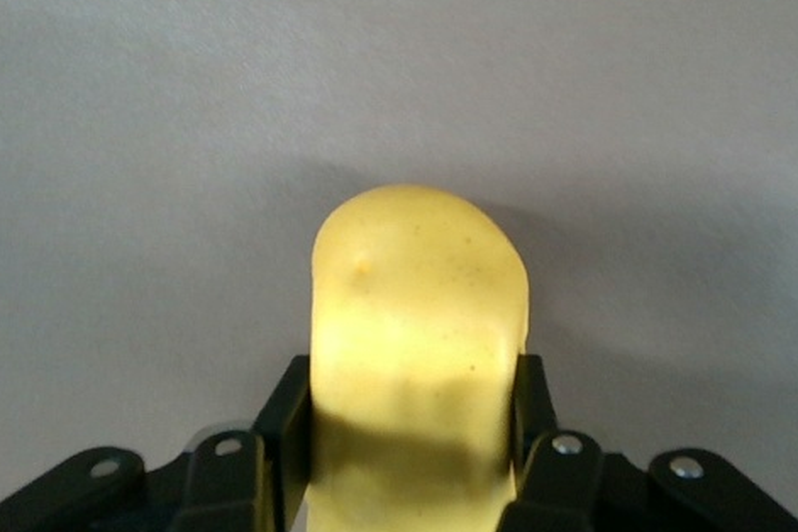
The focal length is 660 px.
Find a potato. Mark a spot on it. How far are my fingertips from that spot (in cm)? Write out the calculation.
Where the fingertips would meet: at (416, 419), depth ~ 16.4 cm
Potato: at (421, 300), depth ~ 13.2 cm
Ahead = object depth - fingertip depth = 13.2 - 16.4 = -3.2 cm
Right of the fingertips ~ 0.3 cm
Down from the fingertips ~ -3.6 cm
Straight-line distance = sqrt(ahead**2 + right**2 + down**2) = sqrt((-3.2)**2 + 0.3**2 + (-3.6)**2) = 4.8 cm
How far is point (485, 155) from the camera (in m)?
0.18
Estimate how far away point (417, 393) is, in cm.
13.1
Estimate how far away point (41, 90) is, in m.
0.19
